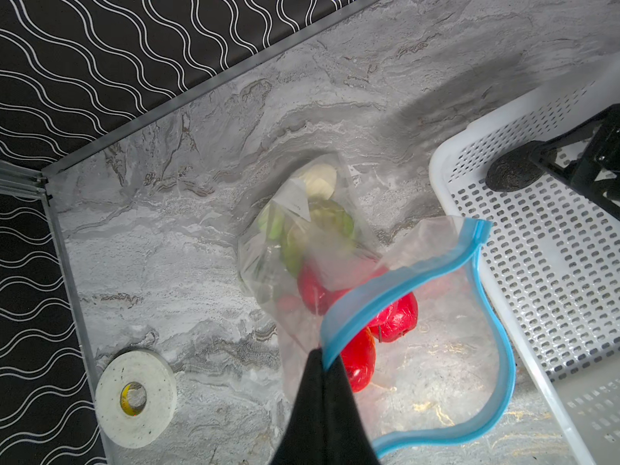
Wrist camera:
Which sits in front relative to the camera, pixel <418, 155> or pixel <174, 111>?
pixel <418, 155>
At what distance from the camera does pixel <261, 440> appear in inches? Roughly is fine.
15
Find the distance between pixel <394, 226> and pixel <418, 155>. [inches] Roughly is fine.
4
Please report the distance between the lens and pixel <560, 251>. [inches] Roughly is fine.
13
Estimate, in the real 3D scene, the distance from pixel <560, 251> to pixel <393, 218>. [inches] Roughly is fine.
9
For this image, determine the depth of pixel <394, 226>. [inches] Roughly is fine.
15
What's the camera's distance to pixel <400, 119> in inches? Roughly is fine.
15
